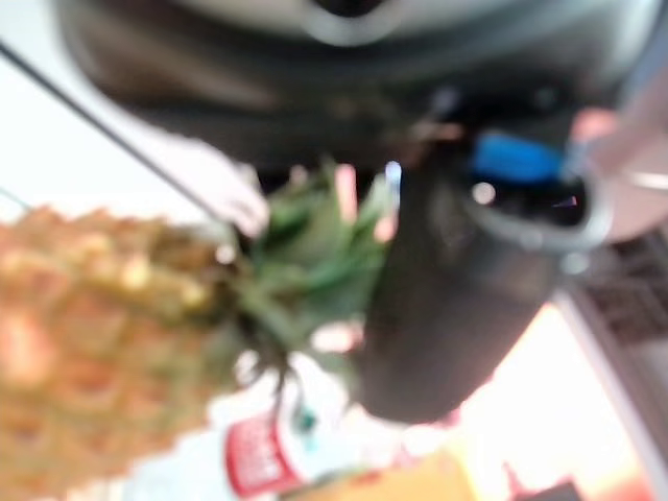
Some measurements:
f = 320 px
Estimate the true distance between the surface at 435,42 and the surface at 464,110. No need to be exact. 0.01 m
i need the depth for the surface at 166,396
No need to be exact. 0.05 m
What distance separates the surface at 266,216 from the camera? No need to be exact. 0.06 m
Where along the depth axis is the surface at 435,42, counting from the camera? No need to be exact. 0.05 m
